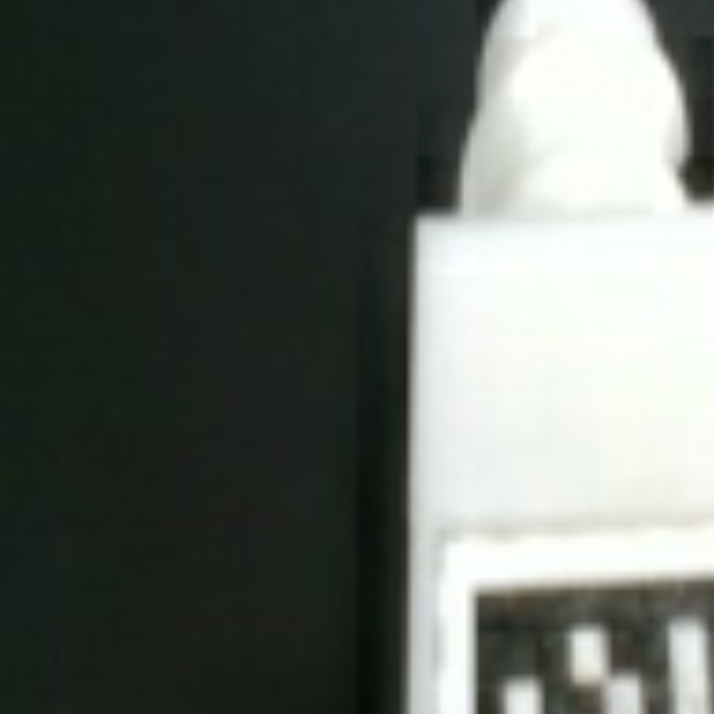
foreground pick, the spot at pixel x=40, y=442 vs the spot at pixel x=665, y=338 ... the spot at pixel x=665, y=338
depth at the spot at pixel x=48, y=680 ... 125 mm
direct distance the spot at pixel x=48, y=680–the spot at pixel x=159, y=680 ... 11 mm
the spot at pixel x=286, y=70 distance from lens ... 157 mm
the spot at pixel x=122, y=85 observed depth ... 157 mm
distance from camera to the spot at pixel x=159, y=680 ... 124 mm
